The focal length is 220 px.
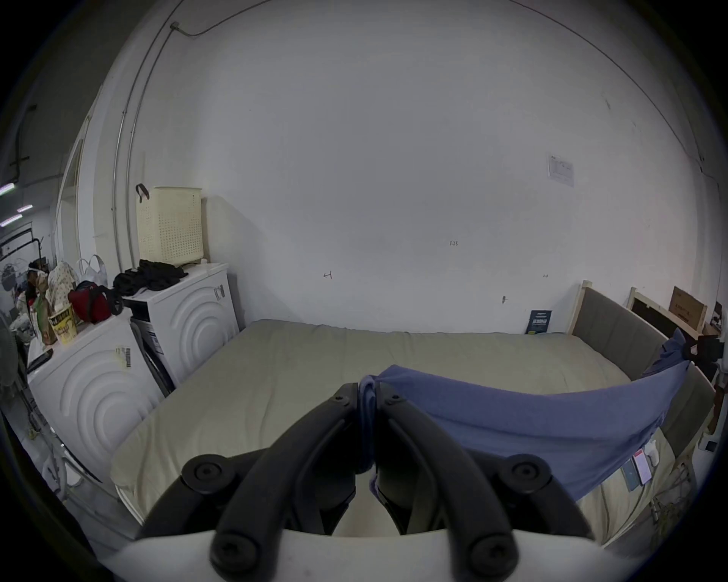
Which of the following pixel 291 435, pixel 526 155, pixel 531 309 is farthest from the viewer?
pixel 531 309

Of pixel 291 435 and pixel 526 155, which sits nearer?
pixel 291 435

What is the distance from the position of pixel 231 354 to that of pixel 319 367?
16.73 inches

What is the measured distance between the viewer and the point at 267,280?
1200 mm

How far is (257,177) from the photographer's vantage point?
1007 mm

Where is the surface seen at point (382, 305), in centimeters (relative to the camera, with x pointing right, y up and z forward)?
(9.6, -7.5, 114.5)

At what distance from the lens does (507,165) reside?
81.3cm

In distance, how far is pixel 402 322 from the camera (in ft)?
3.798

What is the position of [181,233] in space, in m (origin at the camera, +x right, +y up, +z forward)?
(-1.037, 0.333, 0.906)

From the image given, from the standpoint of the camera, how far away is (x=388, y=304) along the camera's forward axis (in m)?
1.139

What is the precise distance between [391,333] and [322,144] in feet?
3.398

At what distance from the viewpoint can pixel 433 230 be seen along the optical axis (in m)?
0.985

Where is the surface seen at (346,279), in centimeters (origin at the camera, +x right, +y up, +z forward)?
(-9.4, 6.6, 112.8)

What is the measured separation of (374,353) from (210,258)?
4.052 ft

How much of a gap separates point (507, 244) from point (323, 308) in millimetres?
1061

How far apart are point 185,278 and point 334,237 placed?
0.792 meters

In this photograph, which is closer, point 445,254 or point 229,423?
point 229,423

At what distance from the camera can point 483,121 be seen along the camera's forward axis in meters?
0.755

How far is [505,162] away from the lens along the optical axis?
2.661ft

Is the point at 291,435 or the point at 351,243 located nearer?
the point at 291,435

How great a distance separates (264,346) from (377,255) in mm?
700

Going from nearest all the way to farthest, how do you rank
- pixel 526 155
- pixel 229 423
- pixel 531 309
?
pixel 229 423, pixel 526 155, pixel 531 309

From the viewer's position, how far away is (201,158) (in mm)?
987
